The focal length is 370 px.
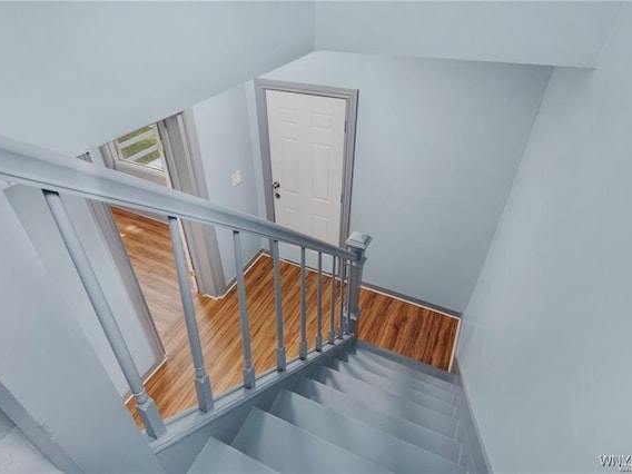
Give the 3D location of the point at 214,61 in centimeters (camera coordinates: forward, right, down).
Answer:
(110, -30, -52)

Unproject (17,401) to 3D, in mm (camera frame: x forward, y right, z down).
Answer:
(482, -391, 215)

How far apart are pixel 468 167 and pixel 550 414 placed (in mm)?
1712

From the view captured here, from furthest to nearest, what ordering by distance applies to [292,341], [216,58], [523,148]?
[292,341], [523,148], [216,58]

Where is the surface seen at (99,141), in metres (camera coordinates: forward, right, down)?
(0.84, -0.49, -0.22)

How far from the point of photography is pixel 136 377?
0.80 metres

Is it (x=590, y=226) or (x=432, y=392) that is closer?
(x=590, y=226)

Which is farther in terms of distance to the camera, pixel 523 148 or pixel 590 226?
pixel 523 148

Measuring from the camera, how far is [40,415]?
51 centimetres

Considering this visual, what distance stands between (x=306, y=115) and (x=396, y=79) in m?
0.74

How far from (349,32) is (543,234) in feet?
3.83

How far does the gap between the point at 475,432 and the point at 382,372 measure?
2.46ft

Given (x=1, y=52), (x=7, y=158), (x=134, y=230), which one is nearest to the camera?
(x=7, y=158)

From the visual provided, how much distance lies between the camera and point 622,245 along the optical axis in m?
1.02

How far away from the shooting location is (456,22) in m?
1.38

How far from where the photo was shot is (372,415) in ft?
5.67

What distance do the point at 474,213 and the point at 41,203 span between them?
254 cm

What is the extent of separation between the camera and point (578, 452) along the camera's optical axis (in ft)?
3.43

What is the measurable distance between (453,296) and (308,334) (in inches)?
49.4

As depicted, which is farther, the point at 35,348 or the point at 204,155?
the point at 204,155

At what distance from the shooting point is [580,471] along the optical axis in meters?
1.02

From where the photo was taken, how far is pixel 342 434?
152cm

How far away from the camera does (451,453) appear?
69.5 inches
